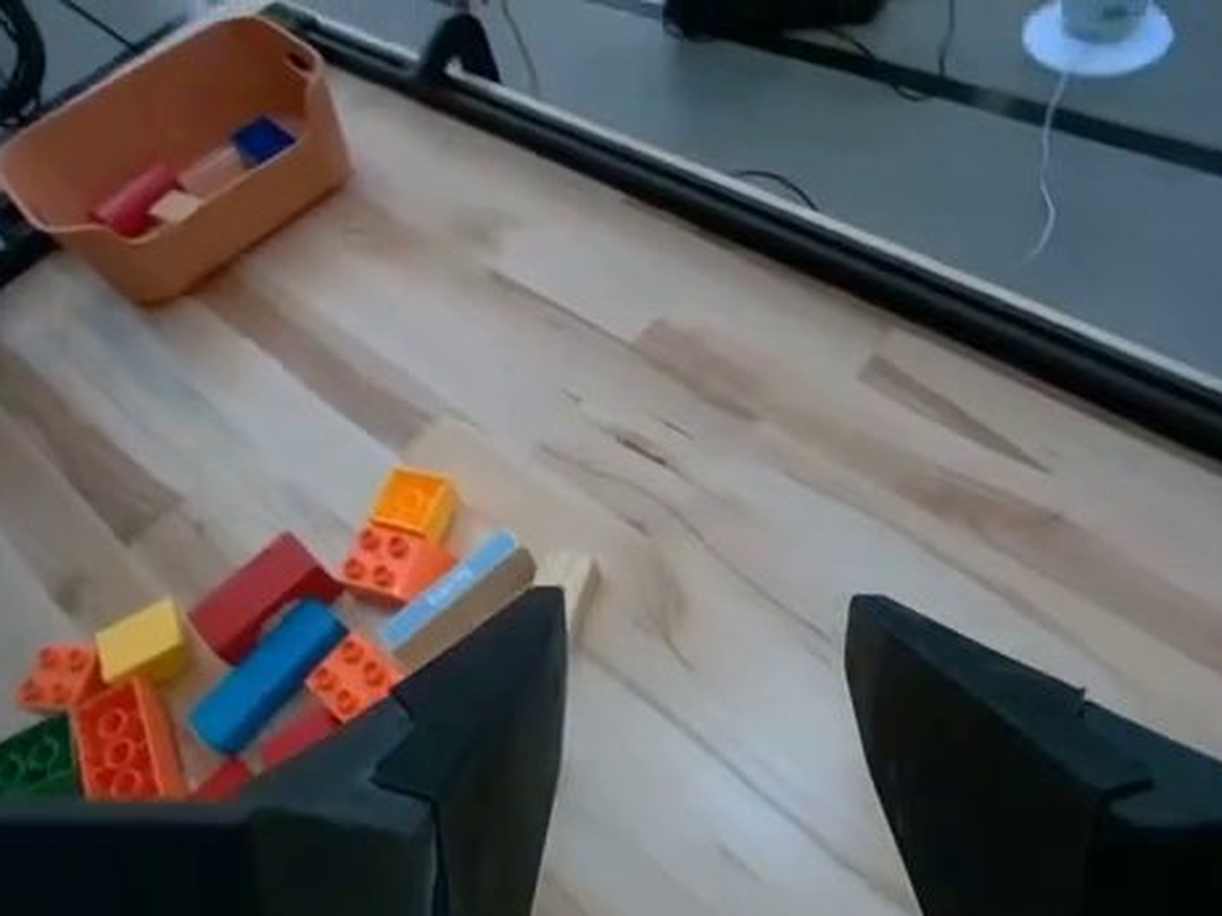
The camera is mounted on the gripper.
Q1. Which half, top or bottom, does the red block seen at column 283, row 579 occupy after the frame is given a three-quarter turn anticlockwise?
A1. top

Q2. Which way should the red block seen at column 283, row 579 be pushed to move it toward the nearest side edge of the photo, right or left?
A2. left

